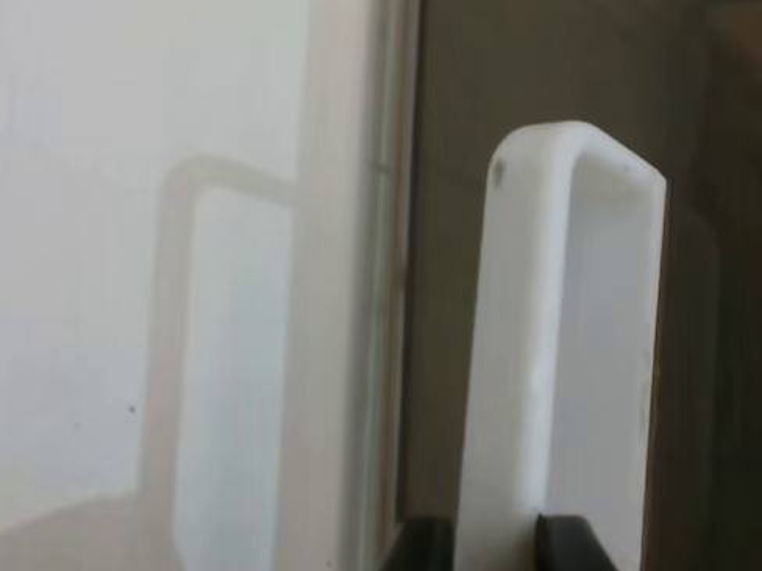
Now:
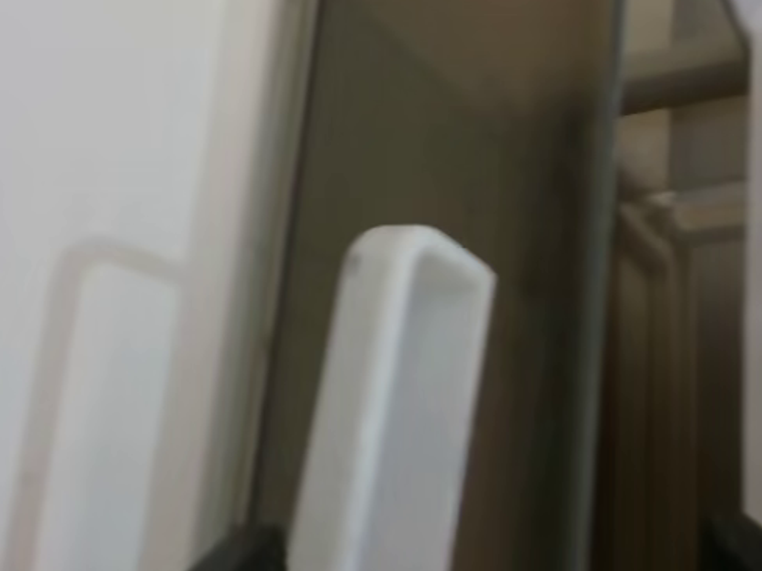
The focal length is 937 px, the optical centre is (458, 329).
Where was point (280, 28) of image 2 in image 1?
out of view
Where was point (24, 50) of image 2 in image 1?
out of view
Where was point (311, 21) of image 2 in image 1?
out of view
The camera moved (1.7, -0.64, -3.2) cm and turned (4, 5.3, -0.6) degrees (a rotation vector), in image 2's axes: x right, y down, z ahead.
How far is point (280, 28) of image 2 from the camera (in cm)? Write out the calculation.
Same point in image 1: out of view, so can't triangulate
Estimated depth ≈ 24.7 cm
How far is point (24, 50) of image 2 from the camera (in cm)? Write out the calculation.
Same point in image 1: out of view, so can't triangulate
Estimated depth ≈ 17.6 cm
